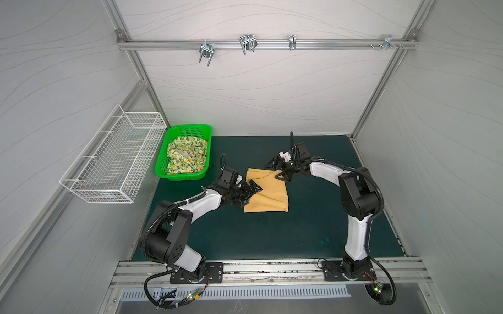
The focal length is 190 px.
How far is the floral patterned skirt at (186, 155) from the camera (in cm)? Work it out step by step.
Real size ~ 22.4 cm
Edge pixels: (166, 155), (206, 155)
Size in pixels = 206 - 166 = 40 px
Distance from the camera = focal length * real size / size in pixels = 190 * 22.4 / 40 = 106.4 cm
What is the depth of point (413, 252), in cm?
84.0
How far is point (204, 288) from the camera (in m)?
0.714
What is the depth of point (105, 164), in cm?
67.8
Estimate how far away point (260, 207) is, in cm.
90.5
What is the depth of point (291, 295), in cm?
71.2
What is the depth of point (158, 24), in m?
0.792
